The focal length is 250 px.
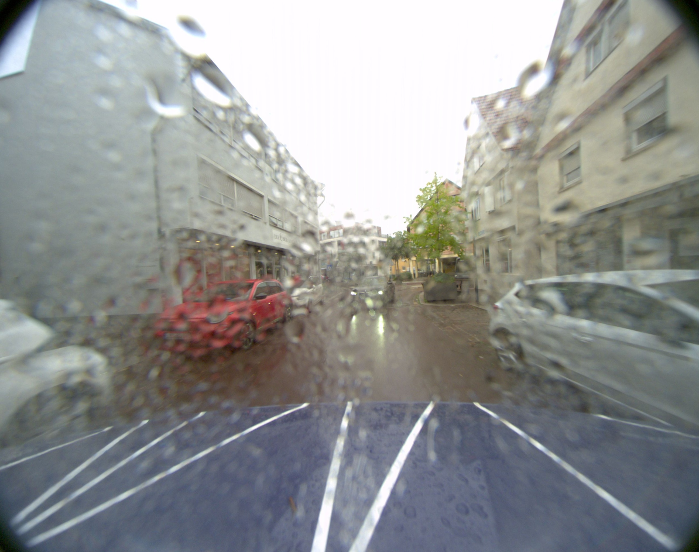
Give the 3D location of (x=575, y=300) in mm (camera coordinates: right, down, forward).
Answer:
(2532, 242, 2770)

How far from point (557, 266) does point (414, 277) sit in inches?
1291

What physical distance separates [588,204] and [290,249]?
45.7 feet

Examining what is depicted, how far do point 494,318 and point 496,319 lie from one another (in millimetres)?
34

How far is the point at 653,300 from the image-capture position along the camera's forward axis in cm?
222

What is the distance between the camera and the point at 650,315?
6.79 feet

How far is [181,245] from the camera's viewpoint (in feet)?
32.6

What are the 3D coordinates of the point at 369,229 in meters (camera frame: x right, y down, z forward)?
(4.32, -11.82, 58.60)

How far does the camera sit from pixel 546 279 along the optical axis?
9.96 m

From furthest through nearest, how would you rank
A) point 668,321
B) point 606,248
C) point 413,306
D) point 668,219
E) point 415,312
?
point 413,306
point 415,312
point 606,248
point 668,219
point 668,321

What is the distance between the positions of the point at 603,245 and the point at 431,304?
259 inches

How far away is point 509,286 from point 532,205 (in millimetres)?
4097

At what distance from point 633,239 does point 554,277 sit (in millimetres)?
3515

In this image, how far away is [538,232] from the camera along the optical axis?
389 inches

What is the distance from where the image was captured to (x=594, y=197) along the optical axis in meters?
7.26

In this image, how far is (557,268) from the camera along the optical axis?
9.22m

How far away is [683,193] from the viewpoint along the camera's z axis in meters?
4.78

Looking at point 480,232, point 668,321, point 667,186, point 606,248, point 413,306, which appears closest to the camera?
point 668,321

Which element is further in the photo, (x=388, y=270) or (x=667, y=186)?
(x=388, y=270)

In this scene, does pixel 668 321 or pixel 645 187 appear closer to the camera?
pixel 668 321

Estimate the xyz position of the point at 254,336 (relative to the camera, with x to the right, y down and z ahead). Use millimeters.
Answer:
(-2203, 1321, 5618)

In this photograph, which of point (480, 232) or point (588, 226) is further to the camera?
point (480, 232)

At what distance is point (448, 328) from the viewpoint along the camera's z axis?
7.28m
